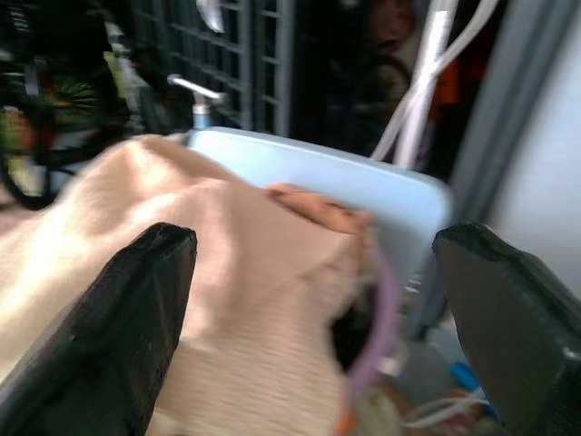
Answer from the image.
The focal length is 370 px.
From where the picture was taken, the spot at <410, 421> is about 32.9 inches away.
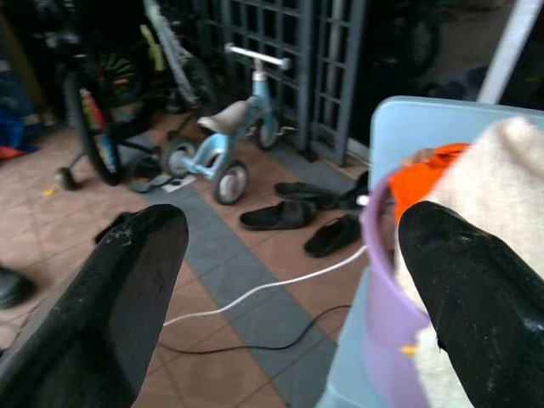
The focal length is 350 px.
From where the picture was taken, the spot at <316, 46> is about 49.0 inches away.
